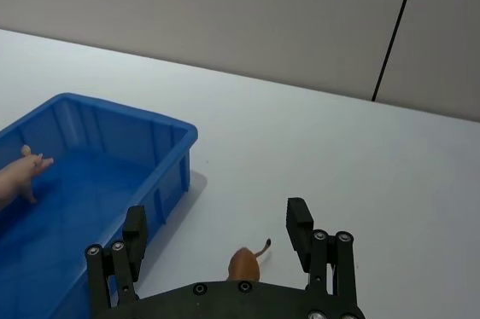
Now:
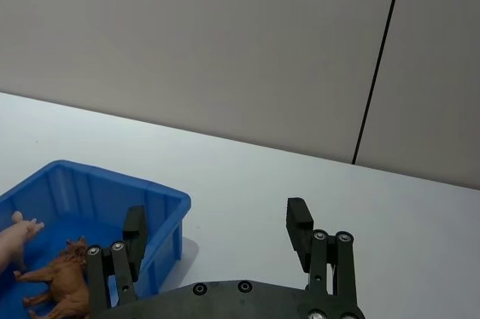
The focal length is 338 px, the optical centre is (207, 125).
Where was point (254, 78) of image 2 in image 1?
[269, 8]
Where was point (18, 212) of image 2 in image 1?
[26, 146]
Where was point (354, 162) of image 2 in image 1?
[374, 99]
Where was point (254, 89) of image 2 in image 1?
[269, 20]
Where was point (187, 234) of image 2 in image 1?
[195, 167]
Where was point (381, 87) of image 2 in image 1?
[409, 15]
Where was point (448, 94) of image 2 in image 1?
out of view
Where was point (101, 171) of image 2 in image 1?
[106, 103]
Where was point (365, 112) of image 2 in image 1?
[390, 44]
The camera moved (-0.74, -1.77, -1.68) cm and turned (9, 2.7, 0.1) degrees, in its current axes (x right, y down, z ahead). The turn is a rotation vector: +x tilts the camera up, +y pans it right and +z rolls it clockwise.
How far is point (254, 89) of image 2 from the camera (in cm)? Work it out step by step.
Same point in image 1: (269, 20)
Lens distortion: small
With the camera's turn undone = (269, 20) rotated by (-9, -2.7, -0.1) degrees = (251, 76)
Parallax in y = 76 - 89 = -13 px
Pixels from centre = 76 - 125 = -49 px
Depth = (focal length * move down - pixels from centre * move ahead) / parallax = (338 * (-1.77) - (-49) * (-1.68)) / (-13) = (-598.26 - 82.32) / (-13) = -680.58 / (-13) = 52.4 cm
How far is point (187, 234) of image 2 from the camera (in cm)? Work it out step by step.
Same point in image 1: (195, 167)
Lens distortion: small
With the camera's turn undone = (195, 167) rotated by (-9, -2.7, -0.1) degrees = (178, 223)
Parallax in y = 223 - 234 = -11 px
Pixels from centre = 223 - 125 = 98 px
Depth = (focal length * move down - pixels from centre * move ahead) / parallax = (338 * (-1.77) - 98 * (-1.68)) / (-11) = (-598.26 - (-164.64)) / (-11) = -433.62 / (-11) = 39.4 cm
